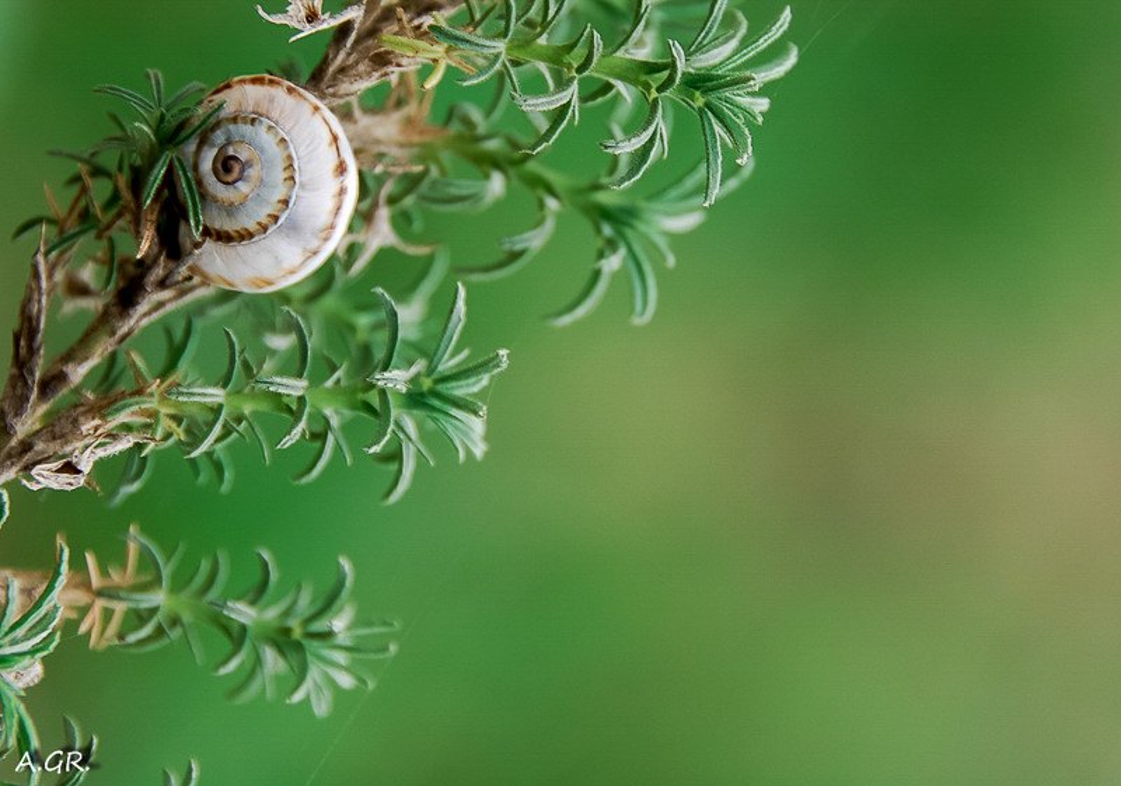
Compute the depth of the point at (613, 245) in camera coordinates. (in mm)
115 millimeters
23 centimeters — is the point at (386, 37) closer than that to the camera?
Yes
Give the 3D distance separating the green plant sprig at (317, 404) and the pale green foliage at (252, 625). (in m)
0.021 meters
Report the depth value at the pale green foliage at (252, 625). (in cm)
10.9 centimeters
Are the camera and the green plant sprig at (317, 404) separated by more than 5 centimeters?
Yes
